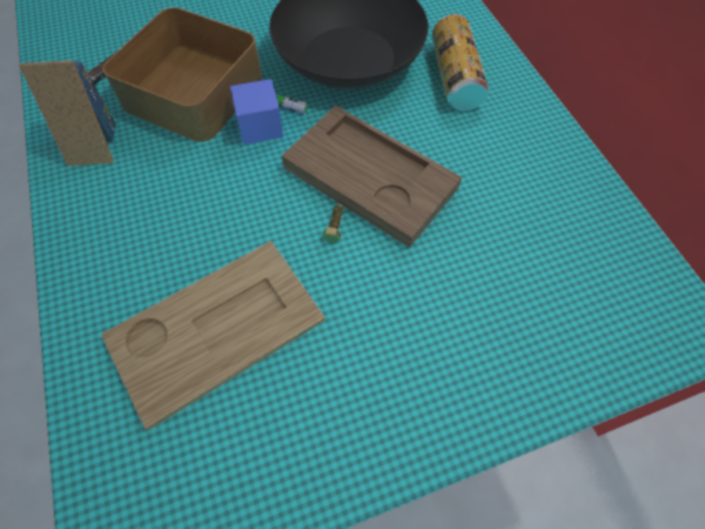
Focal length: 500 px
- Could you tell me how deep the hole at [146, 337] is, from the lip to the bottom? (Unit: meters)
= 0.008
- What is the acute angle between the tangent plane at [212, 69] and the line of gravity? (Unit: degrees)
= 90
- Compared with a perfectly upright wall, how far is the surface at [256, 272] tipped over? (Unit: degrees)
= 89
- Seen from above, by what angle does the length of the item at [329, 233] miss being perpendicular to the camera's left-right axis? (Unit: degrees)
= 11
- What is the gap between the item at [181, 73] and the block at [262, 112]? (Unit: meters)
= 0.007
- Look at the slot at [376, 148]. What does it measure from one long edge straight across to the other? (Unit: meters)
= 0.039
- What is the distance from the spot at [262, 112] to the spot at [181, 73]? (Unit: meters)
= 0.182
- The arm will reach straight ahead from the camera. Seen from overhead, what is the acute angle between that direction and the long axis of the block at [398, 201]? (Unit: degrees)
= 53
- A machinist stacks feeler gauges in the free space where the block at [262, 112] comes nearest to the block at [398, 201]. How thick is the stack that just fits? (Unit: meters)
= 0.032
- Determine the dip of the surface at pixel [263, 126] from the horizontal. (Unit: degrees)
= 90
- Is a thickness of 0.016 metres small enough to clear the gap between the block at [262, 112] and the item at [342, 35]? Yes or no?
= yes
